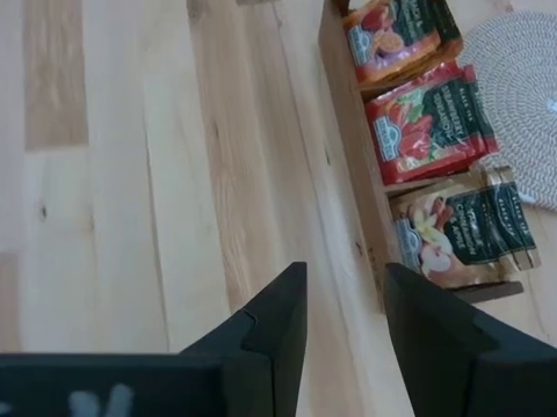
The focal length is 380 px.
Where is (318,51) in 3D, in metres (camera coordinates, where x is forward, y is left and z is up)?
(0.329, -0.036, 0.138)

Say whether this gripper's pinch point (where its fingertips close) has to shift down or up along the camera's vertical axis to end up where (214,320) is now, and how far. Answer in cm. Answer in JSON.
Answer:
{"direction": "down", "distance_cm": 5.9}

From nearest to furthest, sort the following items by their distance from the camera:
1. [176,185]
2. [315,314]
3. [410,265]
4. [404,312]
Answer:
[404,312], [410,265], [315,314], [176,185]

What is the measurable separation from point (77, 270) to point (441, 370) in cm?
27.0

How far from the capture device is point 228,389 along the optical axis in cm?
3.8

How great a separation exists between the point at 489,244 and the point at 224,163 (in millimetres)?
196

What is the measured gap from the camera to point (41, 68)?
1.046 feet

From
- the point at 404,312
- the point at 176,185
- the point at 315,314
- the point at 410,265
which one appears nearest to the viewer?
the point at 404,312

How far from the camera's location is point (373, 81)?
0.904 feet

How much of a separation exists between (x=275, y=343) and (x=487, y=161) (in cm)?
22.1

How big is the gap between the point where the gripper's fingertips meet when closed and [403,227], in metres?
0.155

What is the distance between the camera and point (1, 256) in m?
0.278

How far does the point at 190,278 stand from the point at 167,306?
24mm

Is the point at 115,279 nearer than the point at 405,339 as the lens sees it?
No

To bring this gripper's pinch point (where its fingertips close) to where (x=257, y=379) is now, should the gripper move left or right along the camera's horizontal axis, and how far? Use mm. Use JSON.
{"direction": "left", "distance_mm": 22}

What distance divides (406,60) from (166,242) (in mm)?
217

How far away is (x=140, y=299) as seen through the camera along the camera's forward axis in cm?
27.1

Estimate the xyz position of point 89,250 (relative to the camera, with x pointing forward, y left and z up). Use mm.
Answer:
(280, 134, -30)

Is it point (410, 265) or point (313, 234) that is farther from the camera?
point (313, 234)

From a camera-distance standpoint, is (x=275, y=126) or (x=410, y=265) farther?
(x=275, y=126)

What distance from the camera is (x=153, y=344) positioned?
0.263m

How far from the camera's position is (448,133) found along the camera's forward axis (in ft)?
0.775

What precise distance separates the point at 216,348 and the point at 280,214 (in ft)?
0.751

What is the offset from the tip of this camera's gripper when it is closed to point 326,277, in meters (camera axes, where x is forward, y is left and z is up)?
(0.169, -0.016, -0.032)

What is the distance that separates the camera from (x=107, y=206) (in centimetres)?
28.9

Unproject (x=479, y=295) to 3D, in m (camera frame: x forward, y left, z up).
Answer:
(0.212, -0.119, -0.052)

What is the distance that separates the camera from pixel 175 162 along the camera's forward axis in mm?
299
